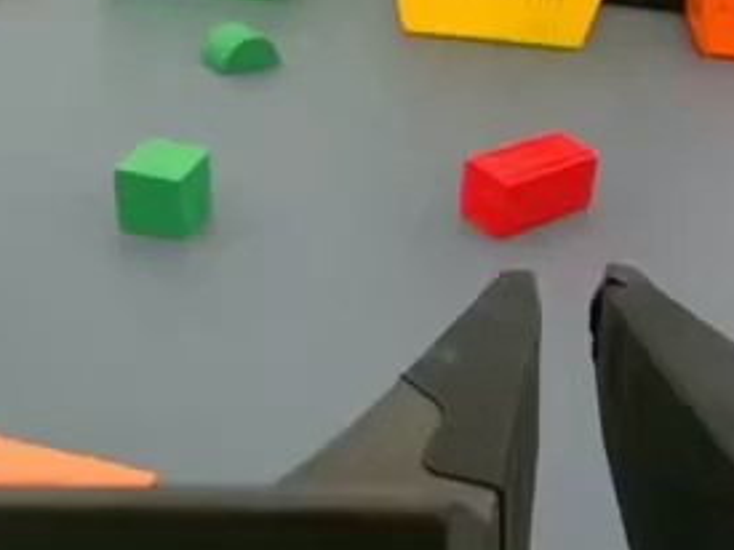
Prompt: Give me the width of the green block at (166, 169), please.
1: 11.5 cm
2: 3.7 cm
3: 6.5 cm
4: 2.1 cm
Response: 2: 3.7 cm

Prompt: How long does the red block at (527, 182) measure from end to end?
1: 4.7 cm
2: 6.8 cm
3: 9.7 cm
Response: 2: 6.8 cm

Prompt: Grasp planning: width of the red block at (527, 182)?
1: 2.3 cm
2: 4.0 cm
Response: 2: 4.0 cm

